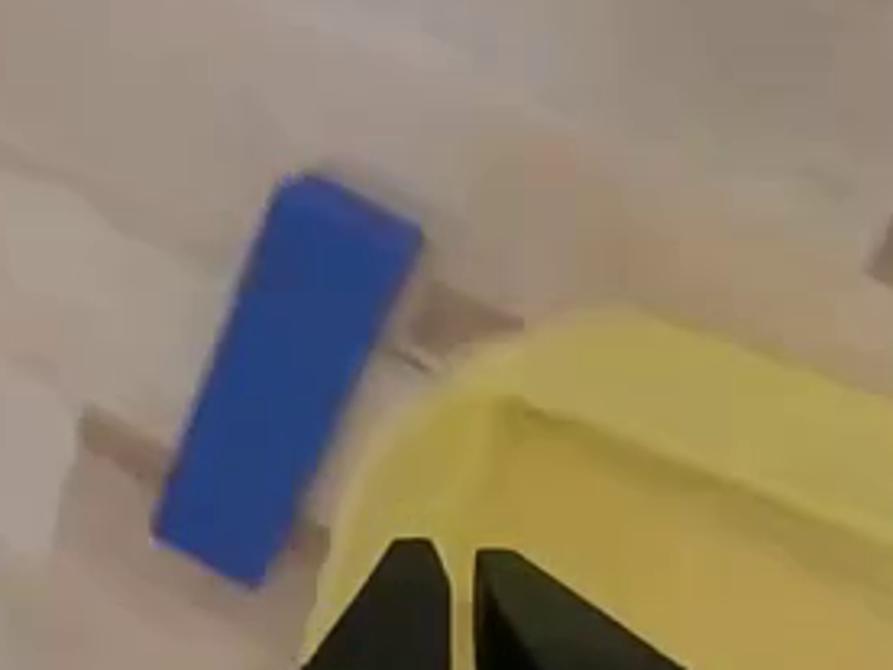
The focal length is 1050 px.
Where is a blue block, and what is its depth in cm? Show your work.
Location: (283, 380)
Endpoints: (193, 555), (361, 194)
Size in the image = √((361 - 193)² + (555 - 194)²) = 398 px
Physical size ≈ 7.7 cm
Depth = focal length × physical size / size in the image = 1050 × 7.7 / 398 = 20.3 cm
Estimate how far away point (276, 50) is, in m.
0.18
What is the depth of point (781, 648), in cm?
19.1
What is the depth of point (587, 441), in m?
0.19
